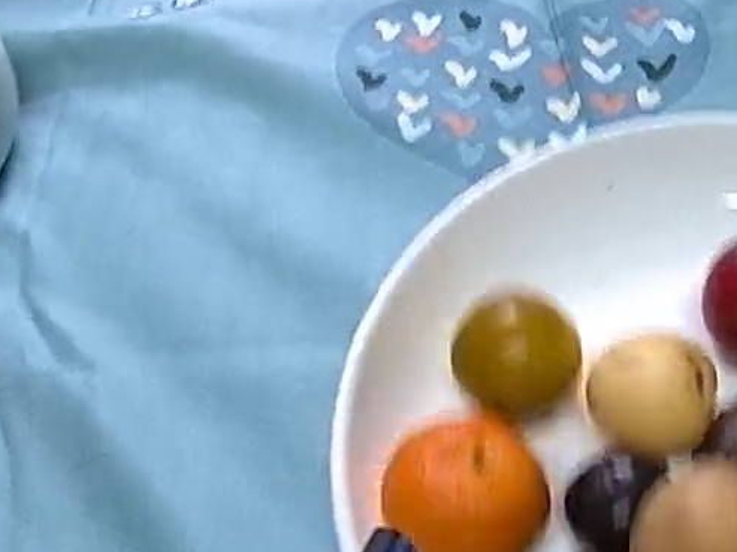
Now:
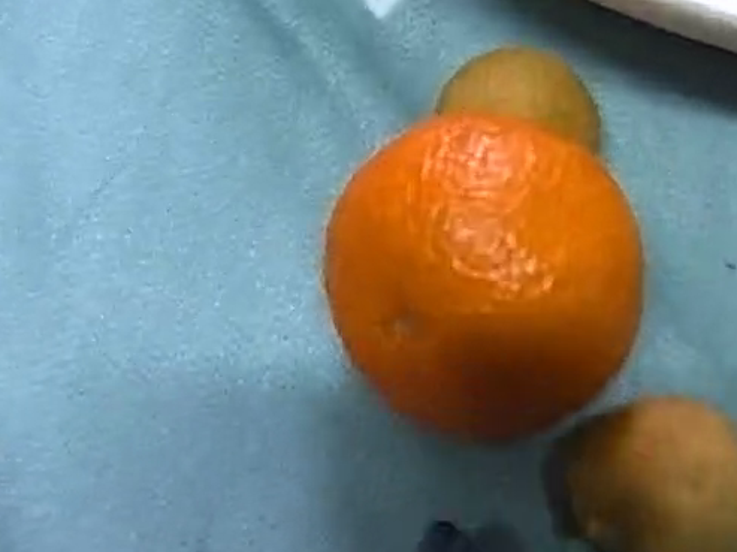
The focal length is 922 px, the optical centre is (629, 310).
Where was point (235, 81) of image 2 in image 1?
out of view
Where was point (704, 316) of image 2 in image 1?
out of view
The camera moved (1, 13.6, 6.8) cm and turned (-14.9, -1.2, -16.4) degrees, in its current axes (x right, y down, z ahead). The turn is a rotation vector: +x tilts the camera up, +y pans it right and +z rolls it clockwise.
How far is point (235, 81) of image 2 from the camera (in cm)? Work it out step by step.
Match in image 1: out of view, so can't triangulate
Depth by eye: about 15.2 cm
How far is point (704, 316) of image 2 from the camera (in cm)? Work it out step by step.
Match in image 1: out of view, so can't triangulate
Depth by eye: about 15.6 cm
